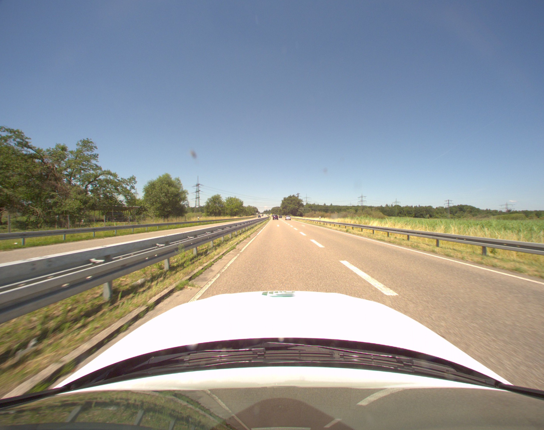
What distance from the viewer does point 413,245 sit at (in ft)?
31.9

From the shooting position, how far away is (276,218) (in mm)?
70143

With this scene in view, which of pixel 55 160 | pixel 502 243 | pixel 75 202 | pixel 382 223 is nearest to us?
pixel 502 243

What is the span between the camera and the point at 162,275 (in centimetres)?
500

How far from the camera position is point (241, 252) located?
329 inches

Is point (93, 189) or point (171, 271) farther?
point (93, 189)

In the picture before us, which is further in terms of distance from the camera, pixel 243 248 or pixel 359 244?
pixel 359 244

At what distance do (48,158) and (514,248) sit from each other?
156ft

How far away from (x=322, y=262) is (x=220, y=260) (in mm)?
3447

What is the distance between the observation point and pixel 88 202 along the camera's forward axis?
29.1 metres

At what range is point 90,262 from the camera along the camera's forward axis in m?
3.68

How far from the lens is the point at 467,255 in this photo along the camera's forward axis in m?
7.15

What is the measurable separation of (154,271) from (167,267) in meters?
0.36

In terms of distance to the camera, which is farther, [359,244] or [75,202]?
[75,202]

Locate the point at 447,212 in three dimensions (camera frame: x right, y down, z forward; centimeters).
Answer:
(3978, -25, 4729)

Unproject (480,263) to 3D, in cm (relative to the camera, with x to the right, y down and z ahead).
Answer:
(623, 150, 620)

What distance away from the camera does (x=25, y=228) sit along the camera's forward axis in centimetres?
3080

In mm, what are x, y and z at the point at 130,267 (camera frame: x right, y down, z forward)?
(-2705, 982, 3784)

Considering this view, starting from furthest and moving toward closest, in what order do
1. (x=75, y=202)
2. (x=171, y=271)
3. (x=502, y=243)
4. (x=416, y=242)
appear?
(x=75, y=202), (x=416, y=242), (x=502, y=243), (x=171, y=271)

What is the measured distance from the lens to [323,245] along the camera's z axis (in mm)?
10172

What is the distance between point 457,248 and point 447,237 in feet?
1.75

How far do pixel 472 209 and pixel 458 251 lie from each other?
50.3 metres

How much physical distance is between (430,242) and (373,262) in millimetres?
6846
